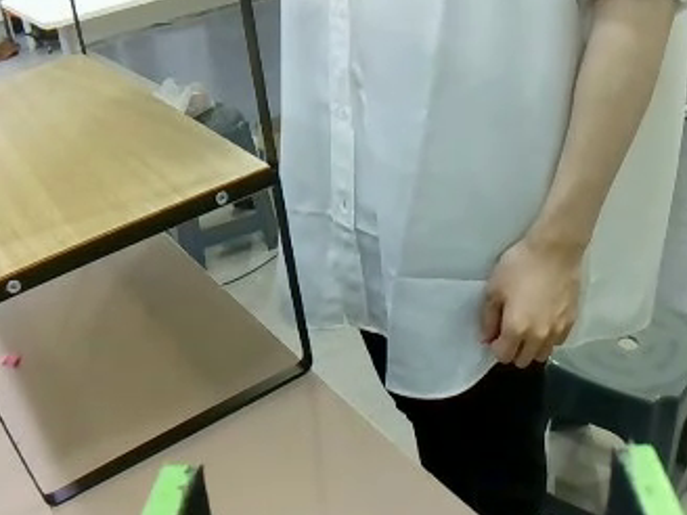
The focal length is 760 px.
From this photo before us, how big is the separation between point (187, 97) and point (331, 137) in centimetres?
161.4

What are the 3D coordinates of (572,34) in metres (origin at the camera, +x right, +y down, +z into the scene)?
(0.182, -0.178, 0.564)

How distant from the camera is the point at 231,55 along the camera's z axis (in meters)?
3.767

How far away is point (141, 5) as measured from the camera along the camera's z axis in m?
1.714

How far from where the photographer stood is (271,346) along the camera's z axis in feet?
1.855

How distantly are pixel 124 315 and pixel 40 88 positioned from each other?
0.224m

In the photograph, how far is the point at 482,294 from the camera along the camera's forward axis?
692 millimetres

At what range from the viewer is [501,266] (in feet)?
2.090

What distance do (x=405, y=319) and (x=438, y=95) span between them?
0.228 metres

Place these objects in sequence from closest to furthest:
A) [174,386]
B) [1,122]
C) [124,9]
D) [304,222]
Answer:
[174,386] < [1,122] < [304,222] < [124,9]

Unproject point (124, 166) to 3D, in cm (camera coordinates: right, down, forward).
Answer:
(-14.1, -5.8, 47.0)

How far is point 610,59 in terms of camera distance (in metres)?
0.522

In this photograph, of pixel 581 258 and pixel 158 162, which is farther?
pixel 581 258

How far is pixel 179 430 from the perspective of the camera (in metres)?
0.488

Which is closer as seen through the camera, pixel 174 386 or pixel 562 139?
pixel 174 386

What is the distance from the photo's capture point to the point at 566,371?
1131 millimetres

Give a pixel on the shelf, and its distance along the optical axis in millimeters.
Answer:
(65, 166), 484 millimeters

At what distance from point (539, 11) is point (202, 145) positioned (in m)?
0.275
